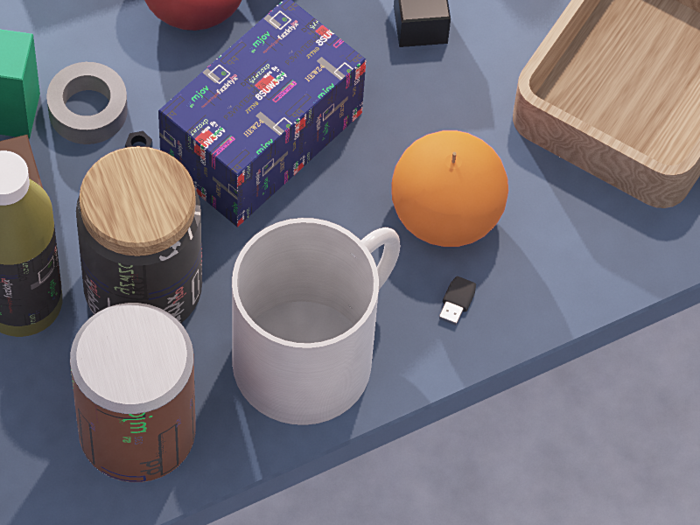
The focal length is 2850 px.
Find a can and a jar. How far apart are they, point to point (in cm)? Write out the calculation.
Can: pixel (134, 392), depth ≈ 169.2 cm
Jar: pixel (140, 233), depth ≈ 173.0 cm
Offset across the image ≈ 9.5 cm
Depth offset = 173.0 - 169.2 = 3.8 cm
Distance = sqrt(offset across the image^2 + depth offset^2) = sqrt(9.5^2 + 3.8^2) = 10.2 cm
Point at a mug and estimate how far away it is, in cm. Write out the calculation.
Position in the image: (307, 304)
Opposite edges: (232, 300), (373, 334)
Apparent size = sqrt((373 - 232)^2 + (334 - 300)^2) = 145 px
Real size ≈ 9.2 cm
Distance = focal length * real size / apparent size = 2850 * 9.2 / 145 = 180.8 cm
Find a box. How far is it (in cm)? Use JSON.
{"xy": [263, 109], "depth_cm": 183.6}
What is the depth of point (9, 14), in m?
1.946
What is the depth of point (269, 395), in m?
1.781
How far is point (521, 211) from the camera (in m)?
1.887
